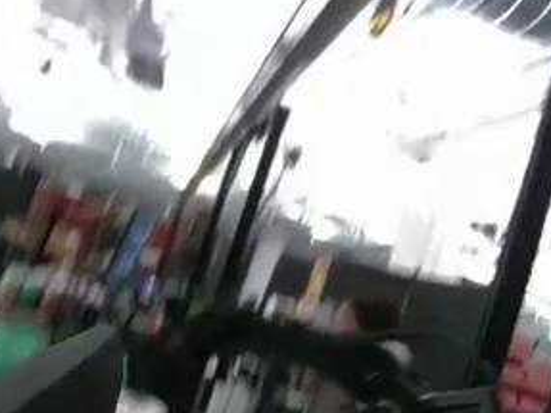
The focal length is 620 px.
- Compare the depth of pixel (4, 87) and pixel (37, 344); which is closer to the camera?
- Pixel (37, 344)
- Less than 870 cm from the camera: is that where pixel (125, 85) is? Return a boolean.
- True
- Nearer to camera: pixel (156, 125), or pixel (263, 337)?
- Pixel (263, 337)
